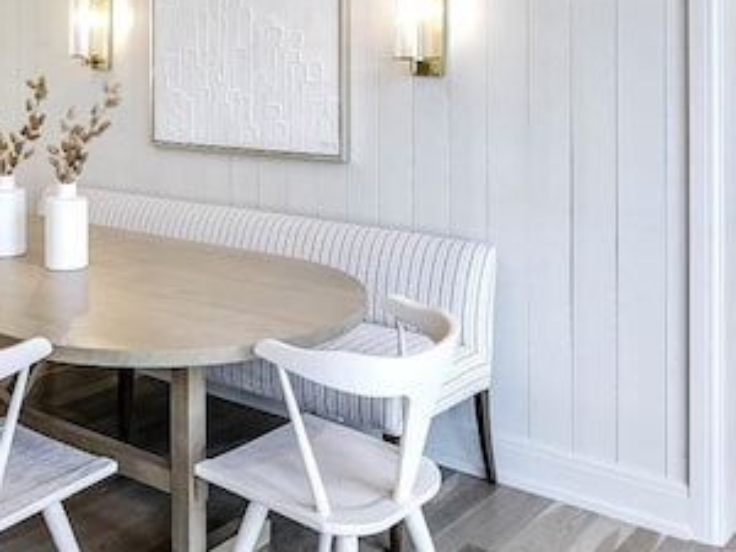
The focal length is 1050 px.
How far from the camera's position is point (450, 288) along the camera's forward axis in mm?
3334

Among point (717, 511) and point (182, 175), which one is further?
point (182, 175)

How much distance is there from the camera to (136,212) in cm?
418

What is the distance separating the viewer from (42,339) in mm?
2124

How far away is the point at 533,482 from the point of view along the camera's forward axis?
3459 mm

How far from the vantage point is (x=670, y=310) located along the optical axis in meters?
3.18

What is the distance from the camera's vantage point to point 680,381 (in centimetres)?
319

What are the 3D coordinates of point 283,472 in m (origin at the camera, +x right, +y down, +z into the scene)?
(-0.19, 0.43, 2.37)

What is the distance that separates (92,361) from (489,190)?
163 centimetres

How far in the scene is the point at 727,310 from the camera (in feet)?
10.3

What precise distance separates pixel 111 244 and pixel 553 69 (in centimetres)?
153

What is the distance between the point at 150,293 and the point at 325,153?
4.06 ft

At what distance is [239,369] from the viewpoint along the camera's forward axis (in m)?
3.50

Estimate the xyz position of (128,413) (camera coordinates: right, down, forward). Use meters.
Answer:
(-0.84, 0.49, 3.67)

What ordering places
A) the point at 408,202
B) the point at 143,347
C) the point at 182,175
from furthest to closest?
the point at 182,175, the point at 408,202, the point at 143,347

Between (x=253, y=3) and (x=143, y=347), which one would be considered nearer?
(x=143, y=347)

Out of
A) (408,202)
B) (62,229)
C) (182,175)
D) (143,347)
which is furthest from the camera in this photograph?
(182,175)

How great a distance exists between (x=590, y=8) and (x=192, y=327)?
160 cm

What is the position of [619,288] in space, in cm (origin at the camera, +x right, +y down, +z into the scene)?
(74, 3, 326)

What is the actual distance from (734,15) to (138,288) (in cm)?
184

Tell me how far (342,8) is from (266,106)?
499mm

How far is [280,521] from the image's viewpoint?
314 cm
